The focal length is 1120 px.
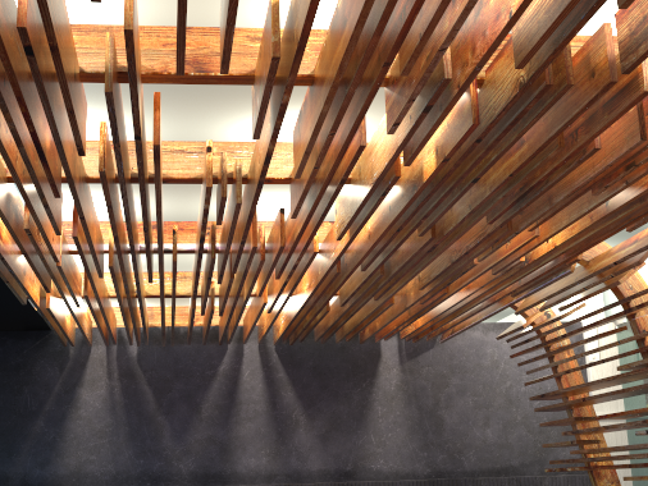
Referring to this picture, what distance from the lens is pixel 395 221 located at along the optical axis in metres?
5.36

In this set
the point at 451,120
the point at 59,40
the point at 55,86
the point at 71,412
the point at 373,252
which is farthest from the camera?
the point at 71,412

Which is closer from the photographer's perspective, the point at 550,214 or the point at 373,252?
the point at 550,214

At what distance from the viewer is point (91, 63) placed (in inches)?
150

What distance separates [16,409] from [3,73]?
667 cm

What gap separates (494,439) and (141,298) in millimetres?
4066

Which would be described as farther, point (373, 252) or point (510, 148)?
point (373, 252)

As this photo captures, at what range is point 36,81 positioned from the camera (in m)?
3.36

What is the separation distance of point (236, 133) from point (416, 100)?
2377mm

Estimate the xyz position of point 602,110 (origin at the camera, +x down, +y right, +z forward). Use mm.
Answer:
(-476, 998, 3998)

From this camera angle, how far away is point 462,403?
10.2m

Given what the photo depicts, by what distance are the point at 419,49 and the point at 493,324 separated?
24.2 feet

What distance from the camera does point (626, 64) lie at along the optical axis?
11.2 feet

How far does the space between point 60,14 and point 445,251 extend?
386 centimetres

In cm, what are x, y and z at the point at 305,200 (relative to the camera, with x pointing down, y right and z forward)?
(-21, -9, 530)

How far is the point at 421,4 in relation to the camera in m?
2.90

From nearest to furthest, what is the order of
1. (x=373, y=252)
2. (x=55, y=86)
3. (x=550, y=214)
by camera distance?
(x=55, y=86), (x=550, y=214), (x=373, y=252)

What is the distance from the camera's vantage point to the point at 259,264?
6368 millimetres

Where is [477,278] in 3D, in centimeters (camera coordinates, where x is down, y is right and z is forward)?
(21, 95, 703)

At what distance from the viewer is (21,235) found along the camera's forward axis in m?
5.61

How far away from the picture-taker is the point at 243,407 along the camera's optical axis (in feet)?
32.5

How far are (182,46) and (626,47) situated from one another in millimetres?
1360

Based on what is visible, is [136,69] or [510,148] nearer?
[136,69]
